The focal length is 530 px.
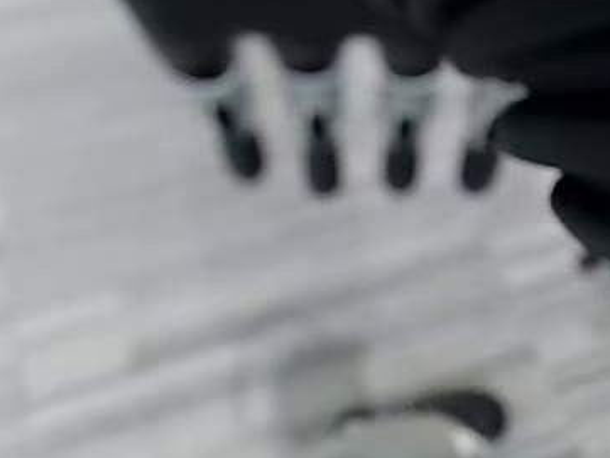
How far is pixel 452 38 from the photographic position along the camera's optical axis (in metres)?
0.070

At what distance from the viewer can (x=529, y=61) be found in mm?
61

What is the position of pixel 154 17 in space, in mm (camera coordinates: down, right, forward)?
(-38, -27, 107)

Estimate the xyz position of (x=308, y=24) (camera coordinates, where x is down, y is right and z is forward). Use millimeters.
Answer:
(-40, 1, 111)

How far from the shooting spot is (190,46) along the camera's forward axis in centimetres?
11.6

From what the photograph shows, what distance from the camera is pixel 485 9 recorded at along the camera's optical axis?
0.063 m

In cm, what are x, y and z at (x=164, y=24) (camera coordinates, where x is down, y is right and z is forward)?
(-3.7, -2.5, 10.8)

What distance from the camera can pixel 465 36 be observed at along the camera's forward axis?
0.068 meters

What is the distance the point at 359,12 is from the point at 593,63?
6.3cm

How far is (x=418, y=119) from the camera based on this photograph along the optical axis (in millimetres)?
189

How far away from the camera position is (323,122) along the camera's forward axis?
0.174 m

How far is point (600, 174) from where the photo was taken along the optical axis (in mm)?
62

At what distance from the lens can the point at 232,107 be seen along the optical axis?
0.161m
